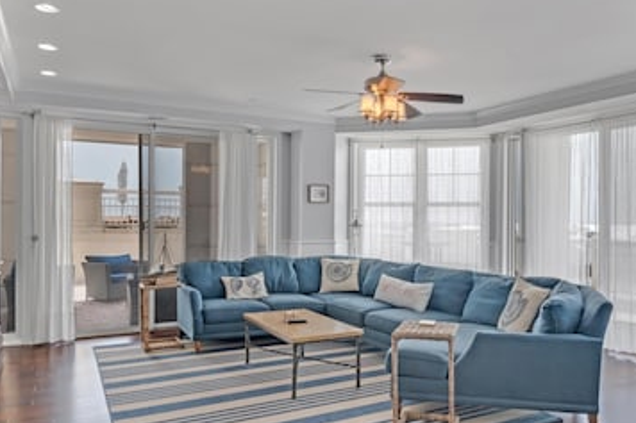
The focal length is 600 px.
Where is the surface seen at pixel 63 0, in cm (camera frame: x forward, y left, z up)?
(383, 150, 126)

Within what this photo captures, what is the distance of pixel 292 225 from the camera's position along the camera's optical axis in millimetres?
7777

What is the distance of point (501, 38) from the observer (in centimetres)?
419

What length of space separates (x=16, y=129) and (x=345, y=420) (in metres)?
4.74

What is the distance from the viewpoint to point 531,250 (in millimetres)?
6778

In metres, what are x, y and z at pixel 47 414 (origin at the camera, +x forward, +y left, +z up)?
(4.22, 1.77, -1.35)

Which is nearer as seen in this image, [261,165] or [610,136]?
[610,136]

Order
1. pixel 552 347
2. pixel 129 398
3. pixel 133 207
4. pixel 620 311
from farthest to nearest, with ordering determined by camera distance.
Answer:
pixel 133 207, pixel 620 311, pixel 129 398, pixel 552 347

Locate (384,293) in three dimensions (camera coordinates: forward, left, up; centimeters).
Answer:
(618, -71, -85)

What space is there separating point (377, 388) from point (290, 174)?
383 cm

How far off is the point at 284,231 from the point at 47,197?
270 cm

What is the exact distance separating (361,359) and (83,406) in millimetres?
2272

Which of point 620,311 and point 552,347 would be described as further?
point 620,311

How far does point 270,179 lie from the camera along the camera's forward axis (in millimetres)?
7738

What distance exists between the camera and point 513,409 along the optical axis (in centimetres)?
380

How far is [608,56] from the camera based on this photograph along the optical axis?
4517mm

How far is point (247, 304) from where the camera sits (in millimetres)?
6152

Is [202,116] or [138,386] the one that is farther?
[202,116]

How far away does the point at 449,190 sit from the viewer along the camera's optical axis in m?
7.62

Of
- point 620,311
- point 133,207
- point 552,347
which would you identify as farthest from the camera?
point 133,207

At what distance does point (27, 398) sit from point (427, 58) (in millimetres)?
3924

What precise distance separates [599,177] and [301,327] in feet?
11.5

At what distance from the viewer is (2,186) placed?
257 inches
